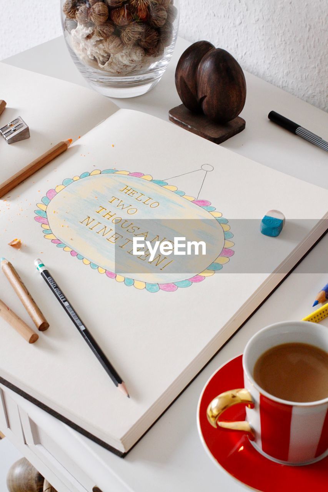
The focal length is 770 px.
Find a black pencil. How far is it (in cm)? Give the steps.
Position in the image: (81, 327)
Edges: (36, 260), (128, 397)
Span in the image = sqrt((128 - 36)**2 + (397 - 260)**2) = 165 px
Physical span ~ 14.6 cm
Distance = focal length * physical span / span in the image = 770 * 14.6 / 165 = 68.1 cm
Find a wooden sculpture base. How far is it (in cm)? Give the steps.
Position in the image: (205, 125)
Edges: (168, 115), (238, 133)
Span in the image = sqrt((238 - 168)**2 + (133 - 115)**2) = 72 px
Physical span ~ 8.7 cm
Distance = focal length * physical span / span in the image = 770 * 8.7 / 72 = 93.0 cm
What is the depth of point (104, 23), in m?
0.871
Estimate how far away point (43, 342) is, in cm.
67.9
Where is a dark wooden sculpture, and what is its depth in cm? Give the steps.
Position in the image: (209, 93)
Edges: (202, 40), (217, 143)
Span in the image = sqrt((217 - 202)**2 + (143 - 40)**2) = 104 px
Physical span ~ 12.3 cm
Distance = focal length * physical span / span in the image = 770 * 12.3 / 104 = 91.1 cm
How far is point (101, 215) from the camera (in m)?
0.797
